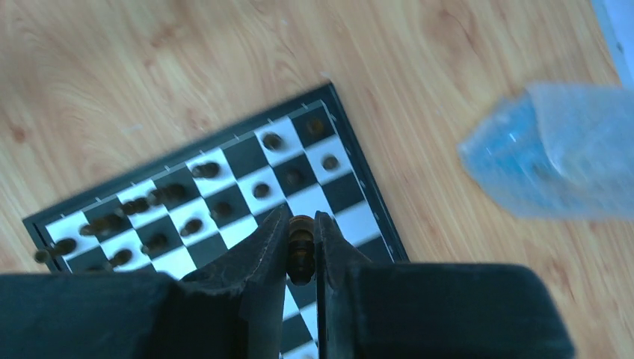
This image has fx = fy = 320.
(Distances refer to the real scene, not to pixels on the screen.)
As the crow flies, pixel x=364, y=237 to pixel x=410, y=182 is 3 inches.
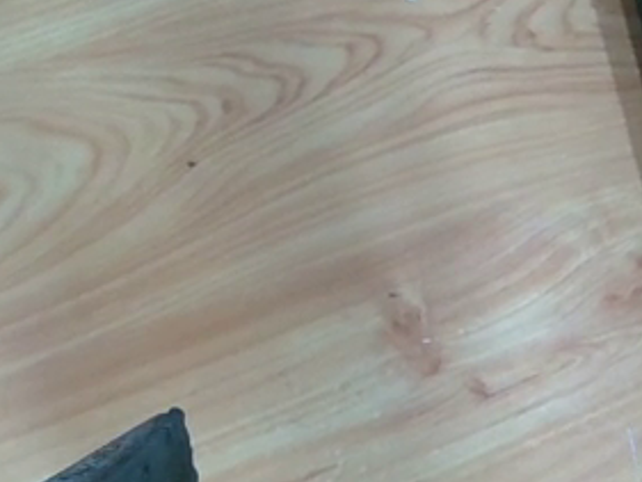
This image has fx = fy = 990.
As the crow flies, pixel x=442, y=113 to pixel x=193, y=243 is 4 inches.
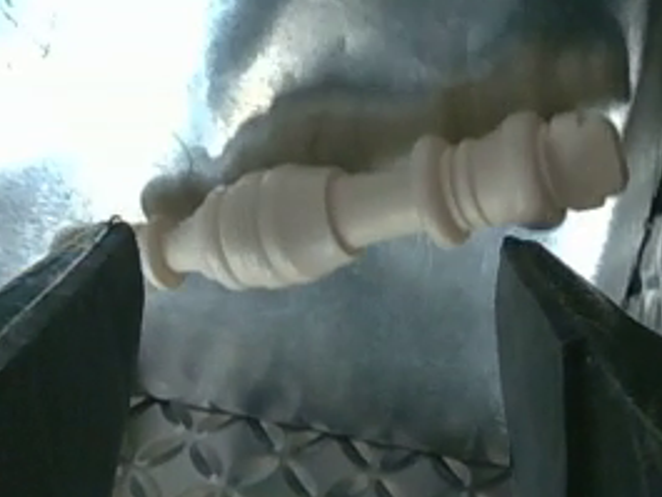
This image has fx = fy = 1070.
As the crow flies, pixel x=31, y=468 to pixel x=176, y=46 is 3 inches.
